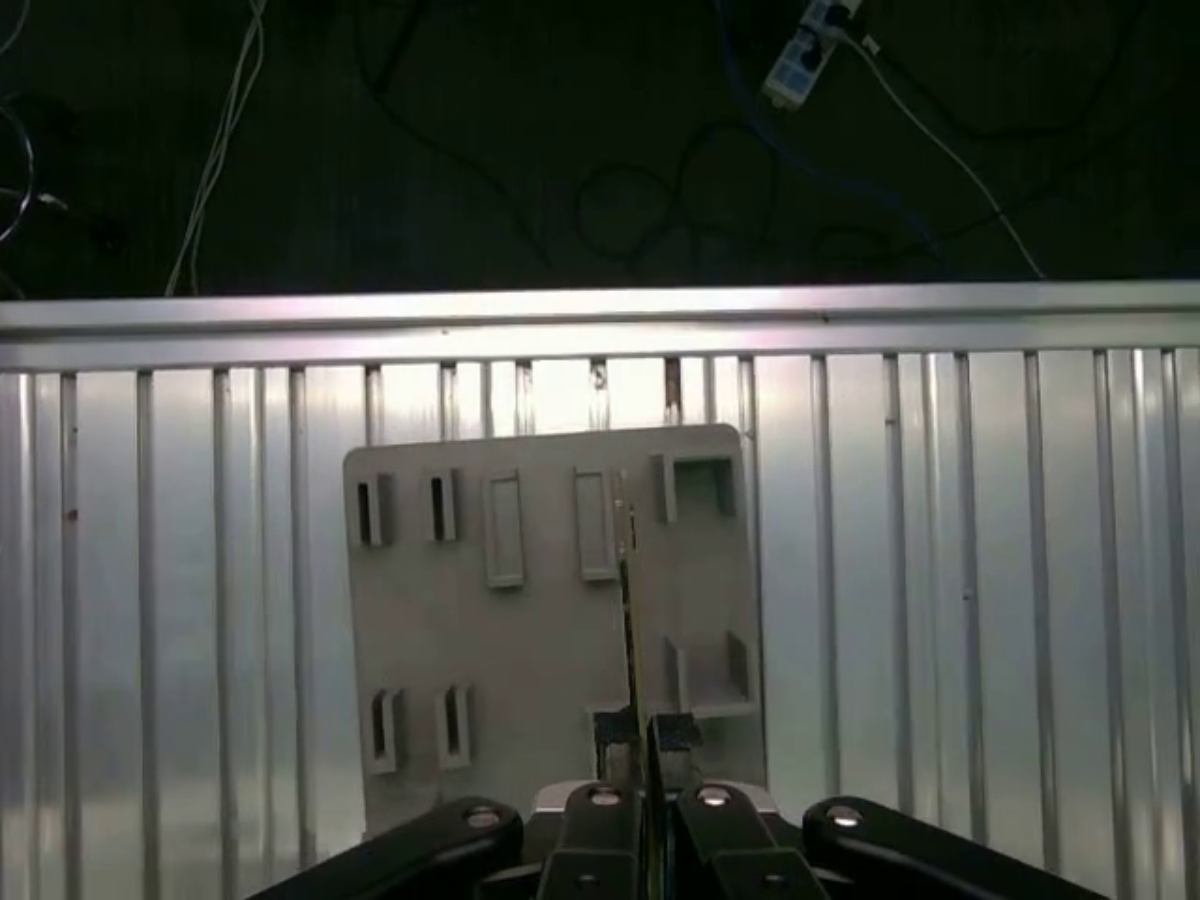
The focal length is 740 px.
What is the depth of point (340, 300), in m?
0.39
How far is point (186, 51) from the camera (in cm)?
126.6
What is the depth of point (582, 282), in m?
1.27
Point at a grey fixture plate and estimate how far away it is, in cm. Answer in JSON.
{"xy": [490, 632], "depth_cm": 38.4}
